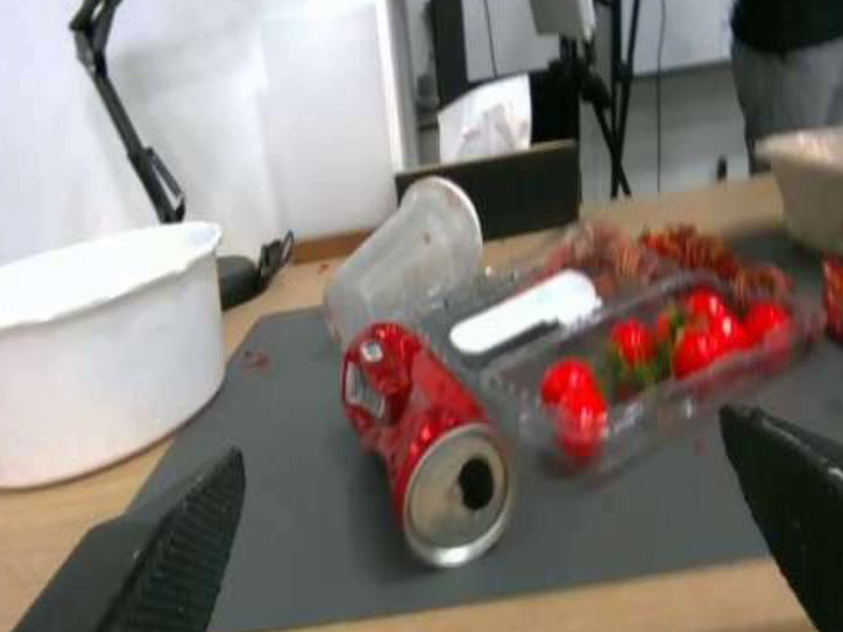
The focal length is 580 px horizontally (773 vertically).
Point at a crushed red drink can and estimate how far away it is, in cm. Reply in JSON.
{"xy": [413, 411], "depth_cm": 26.1}
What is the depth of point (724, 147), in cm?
283.5
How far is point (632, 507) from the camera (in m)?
0.278
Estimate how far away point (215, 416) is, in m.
0.432
